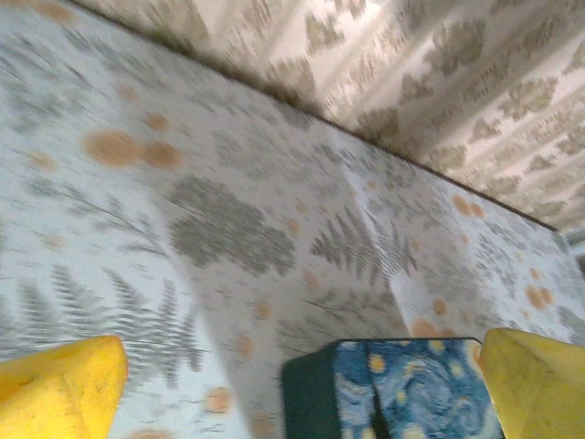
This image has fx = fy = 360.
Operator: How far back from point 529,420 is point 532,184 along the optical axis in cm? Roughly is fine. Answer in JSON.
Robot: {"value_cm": 54}
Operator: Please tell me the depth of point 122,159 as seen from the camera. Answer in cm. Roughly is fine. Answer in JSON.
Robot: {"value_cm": 30}
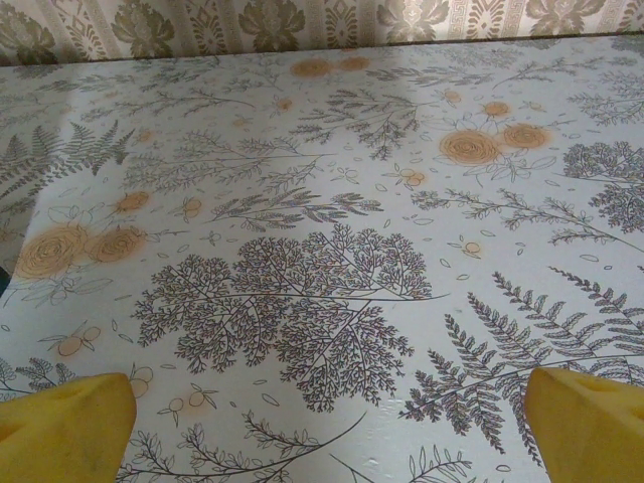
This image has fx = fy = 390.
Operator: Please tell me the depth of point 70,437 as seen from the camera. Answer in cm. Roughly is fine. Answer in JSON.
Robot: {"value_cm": 7}
